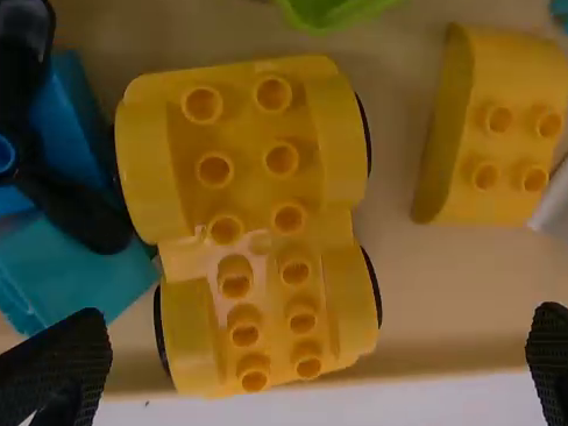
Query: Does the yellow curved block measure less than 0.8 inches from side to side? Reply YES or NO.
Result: NO.
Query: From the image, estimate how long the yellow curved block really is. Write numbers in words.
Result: Two inches.
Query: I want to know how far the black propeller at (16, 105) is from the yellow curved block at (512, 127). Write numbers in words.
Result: Five inches.
